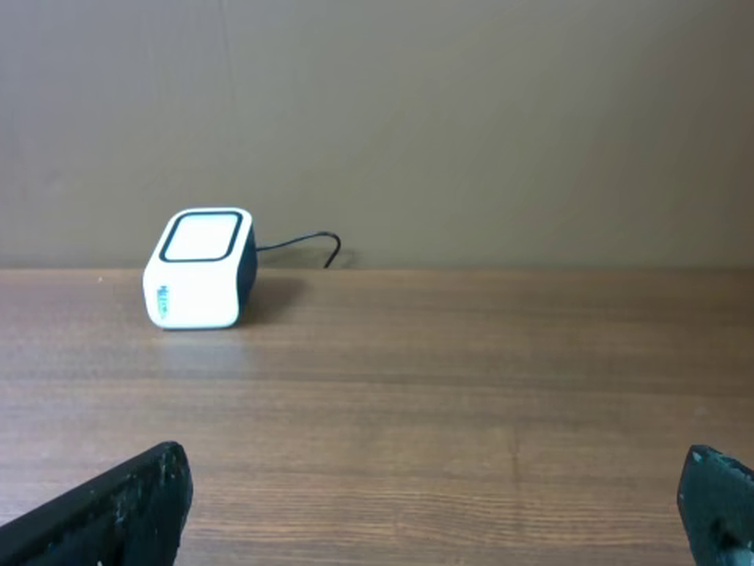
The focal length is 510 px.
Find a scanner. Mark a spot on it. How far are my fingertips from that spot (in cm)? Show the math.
Where the fingertips would meet: pixel (434, 468), depth ≈ 9.5 cm
Scanner: pixel (201, 269), depth ≈ 48.2 cm
Forward = object depth − fingertip depth = 48.2 − 9.5 = 38.7 cm
Right of the fingertips ≈ -22.1 cm
Down from the fingertips ≈ -4.6 cm
Distance = √(forward² + right² + down²) = √(38.7² + (-22.1)² + (-4.6)²) = 44.8 cm
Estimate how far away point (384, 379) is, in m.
0.42
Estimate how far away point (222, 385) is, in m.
0.42
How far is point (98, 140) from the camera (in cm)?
58.4
